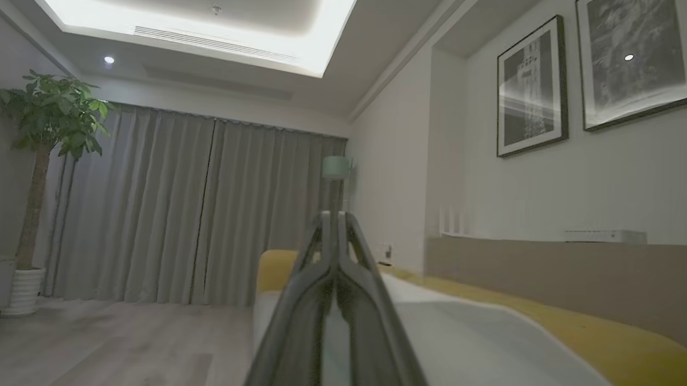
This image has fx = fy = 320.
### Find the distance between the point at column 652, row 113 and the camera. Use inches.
Approximately 43.4 inches.

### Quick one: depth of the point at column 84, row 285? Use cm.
Approximately 297.0 centimeters.

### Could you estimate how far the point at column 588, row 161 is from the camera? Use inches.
Approximately 51.8 inches.

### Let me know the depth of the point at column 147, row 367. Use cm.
Approximately 172.7 centimeters.

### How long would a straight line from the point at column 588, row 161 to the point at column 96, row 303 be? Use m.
Approximately 3.836 meters.

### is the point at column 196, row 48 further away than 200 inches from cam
Nope.

